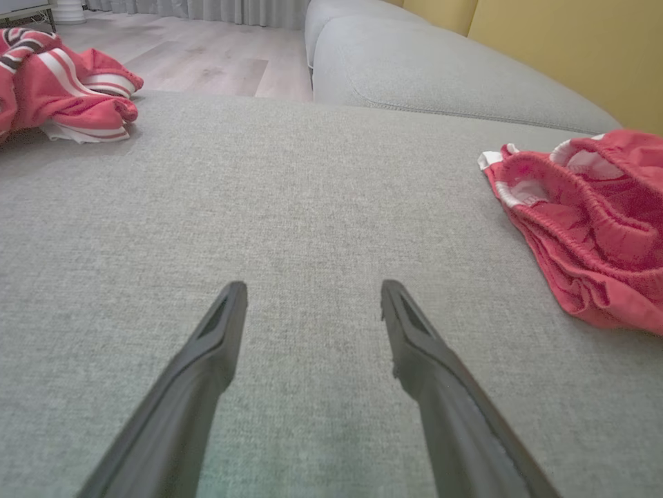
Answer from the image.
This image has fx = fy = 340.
**Would you say the spot at column 372, row 418 or the spot at column 213, row 366 is farther from the camera?**
spot at column 372, row 418

**Would you say the spot at column 410, row 314 or the spot at column 191, row 472 is farther from the camera?**
spot at column 410, row 314

**Would you say the spot at column 582, row 351 or the spot at column 349, row 142 is farther from the camera?**
spot at column 349, row 142

**In this picture, how far from the camera is the spot at column 291, row 22? (in cm) Number only.**
314.2

